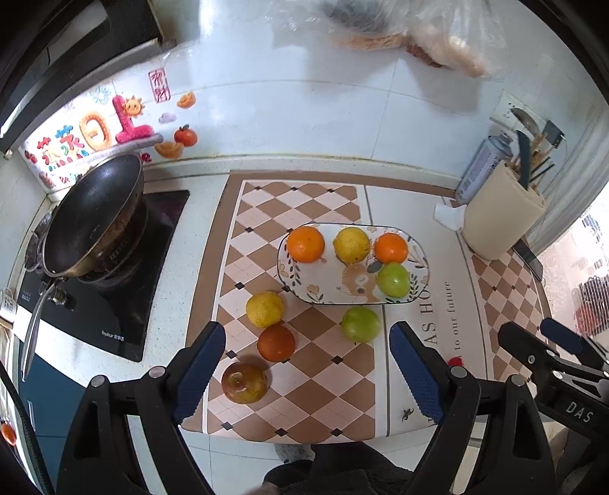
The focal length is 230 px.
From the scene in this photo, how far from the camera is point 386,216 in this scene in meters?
0.49

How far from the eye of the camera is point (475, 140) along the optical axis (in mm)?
419

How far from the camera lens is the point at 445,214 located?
1.627 feet

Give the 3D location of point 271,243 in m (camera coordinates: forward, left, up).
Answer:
(0.444, 0.066, 0.028)

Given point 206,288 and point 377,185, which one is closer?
point 206,288

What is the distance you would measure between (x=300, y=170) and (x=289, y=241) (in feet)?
0.80

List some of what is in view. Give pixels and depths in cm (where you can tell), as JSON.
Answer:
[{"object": "patterned oval plate", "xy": [324, 289], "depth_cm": 39.3}, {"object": "reddish apple", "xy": [244, 382], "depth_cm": 27.0}, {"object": "yellow citrus", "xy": [265, 308], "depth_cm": 32.7}, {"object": "green fruit", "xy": [361, 324], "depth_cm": 32.3}, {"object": "black wok", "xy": [91, 217]}]

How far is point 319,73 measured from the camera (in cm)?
33.6

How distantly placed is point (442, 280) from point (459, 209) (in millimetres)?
208

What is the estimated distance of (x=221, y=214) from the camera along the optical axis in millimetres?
474

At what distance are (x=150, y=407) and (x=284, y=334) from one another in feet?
0.89

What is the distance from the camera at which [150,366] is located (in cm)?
31.0

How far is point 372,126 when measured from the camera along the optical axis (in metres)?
0.44

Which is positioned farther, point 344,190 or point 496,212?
point 344,190

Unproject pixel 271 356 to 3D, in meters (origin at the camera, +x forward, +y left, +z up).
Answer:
(0.301, 0.049, -0.136)

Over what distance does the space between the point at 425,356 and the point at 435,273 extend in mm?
409

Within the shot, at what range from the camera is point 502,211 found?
348 mm

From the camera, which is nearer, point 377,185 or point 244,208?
point 244,208
